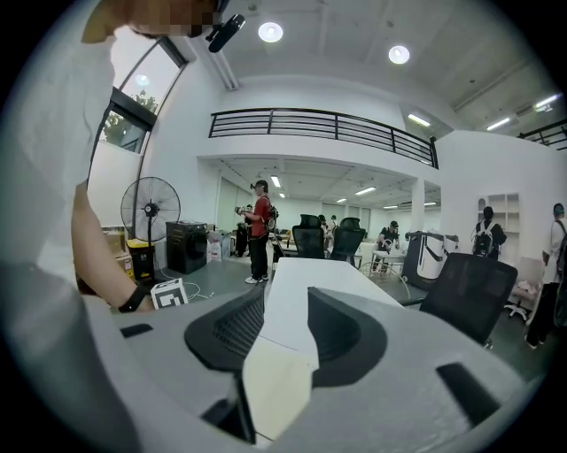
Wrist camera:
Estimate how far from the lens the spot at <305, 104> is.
275 cm
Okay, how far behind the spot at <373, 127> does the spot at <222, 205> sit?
197 cm
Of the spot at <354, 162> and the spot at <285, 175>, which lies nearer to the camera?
the spot at <354, 162>
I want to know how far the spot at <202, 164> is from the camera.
300 cm
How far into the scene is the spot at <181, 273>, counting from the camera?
188 cm
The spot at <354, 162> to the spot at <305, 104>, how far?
204 cm
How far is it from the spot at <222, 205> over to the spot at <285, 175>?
251 cm
